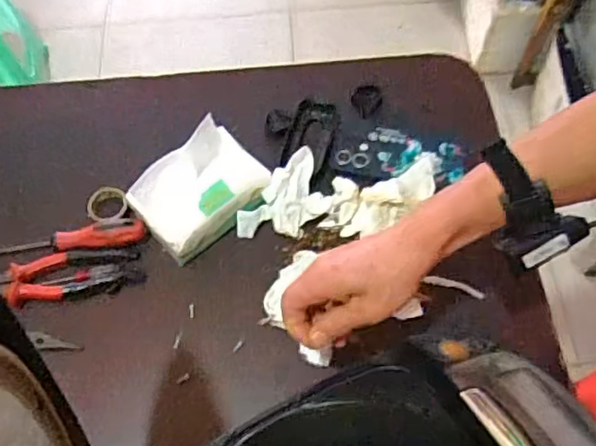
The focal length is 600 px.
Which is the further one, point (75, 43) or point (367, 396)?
point (75, 43)

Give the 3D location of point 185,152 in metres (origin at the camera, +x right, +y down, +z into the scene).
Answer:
(-0.124, -0.078, 0.662)

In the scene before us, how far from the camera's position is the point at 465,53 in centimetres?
206.0

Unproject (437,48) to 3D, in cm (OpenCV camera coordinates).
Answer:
(47.5, -59.5, 204.0)

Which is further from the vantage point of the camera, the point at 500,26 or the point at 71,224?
the point at 500,26

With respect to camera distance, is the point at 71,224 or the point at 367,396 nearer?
the point at 367,396

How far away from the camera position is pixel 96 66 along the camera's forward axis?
195.6 cm

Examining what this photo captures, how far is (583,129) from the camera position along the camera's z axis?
43.5cm

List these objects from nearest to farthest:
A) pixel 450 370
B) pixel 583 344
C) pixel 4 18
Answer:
pixel 450 370, pixel 583 344, pixel 4 18

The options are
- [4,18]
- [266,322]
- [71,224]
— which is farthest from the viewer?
[4,18]

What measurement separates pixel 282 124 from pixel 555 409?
0.453 metres

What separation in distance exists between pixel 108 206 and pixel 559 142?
50.4 cm

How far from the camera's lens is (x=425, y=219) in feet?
1.557

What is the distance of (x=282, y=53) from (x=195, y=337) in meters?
1.532

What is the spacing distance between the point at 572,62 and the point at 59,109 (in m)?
1.290

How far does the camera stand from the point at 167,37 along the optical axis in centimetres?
189.4

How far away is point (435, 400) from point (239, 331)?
0.786ft

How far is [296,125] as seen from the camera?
75.3cm

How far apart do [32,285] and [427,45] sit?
1696 millimetres

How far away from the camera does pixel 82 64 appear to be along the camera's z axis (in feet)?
6.347

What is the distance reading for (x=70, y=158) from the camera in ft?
2.893

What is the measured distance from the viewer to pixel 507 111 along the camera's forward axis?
5.484 ft

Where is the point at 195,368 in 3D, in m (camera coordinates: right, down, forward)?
(-0.106, 0.152, 0.622)
